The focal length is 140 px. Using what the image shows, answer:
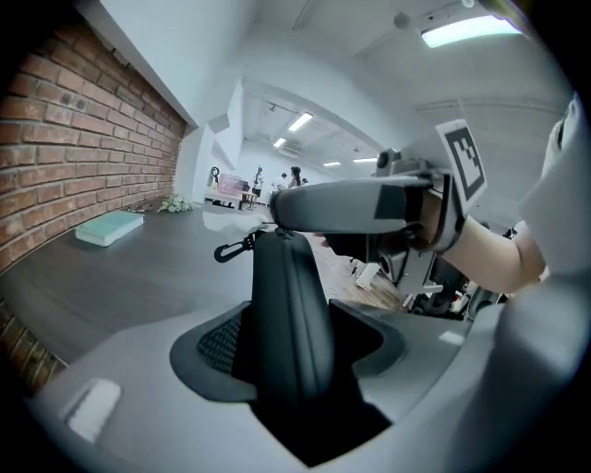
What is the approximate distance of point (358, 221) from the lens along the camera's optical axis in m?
0.079

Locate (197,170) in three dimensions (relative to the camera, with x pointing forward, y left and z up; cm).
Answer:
(114.0, 93.7, 62.1)

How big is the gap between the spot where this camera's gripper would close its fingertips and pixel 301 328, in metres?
0.041

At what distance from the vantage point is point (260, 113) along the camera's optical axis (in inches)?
126.92

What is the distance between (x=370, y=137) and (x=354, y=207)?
2.423 metres

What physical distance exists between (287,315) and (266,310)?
0.013 m

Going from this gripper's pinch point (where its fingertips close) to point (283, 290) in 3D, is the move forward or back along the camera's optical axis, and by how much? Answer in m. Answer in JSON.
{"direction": "back", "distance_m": 0.028}

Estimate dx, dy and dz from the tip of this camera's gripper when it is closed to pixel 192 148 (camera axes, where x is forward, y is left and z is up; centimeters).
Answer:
(90.9, 94.9, 85.8)

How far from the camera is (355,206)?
3.05 inches

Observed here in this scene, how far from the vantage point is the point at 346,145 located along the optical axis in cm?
384.4

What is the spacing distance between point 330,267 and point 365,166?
426.9cm

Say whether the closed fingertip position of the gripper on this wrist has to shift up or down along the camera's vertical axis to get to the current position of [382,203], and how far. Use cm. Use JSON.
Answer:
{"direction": "up", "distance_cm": 7.1}

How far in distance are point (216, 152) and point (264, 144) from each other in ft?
10.058

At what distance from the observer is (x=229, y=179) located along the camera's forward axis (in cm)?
209.1

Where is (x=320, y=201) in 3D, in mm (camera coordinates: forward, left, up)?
(82, -17, 19)

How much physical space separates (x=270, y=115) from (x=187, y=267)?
4.623m

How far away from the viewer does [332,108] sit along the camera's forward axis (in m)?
1.370

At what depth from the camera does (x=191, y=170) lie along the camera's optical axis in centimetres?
109.1

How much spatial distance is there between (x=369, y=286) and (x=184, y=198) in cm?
275.2

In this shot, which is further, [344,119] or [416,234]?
[344,119]

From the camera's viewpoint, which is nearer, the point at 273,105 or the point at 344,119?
the point at 344,119

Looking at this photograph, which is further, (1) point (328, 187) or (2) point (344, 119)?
(2) point (344, 119)

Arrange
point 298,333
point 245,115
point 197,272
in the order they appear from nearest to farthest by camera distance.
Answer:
point 298,333 < point 197,272 < point 245,115

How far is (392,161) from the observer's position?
109 millimetres

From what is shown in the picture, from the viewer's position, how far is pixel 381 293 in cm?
206.6

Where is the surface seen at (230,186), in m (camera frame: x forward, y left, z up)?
(2.118, 1.028, 0.785)

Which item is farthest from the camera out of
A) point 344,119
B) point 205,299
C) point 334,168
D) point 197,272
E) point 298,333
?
point 334,168
